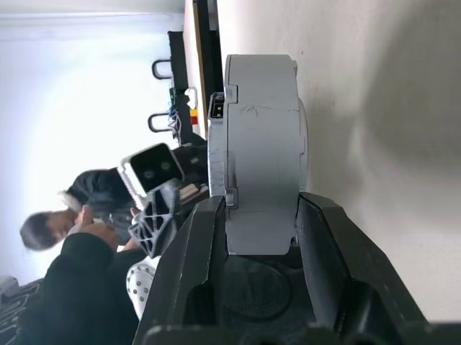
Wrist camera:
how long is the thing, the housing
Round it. 8 centimeters
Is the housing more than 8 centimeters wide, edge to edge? no
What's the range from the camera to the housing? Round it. 9 centimeters
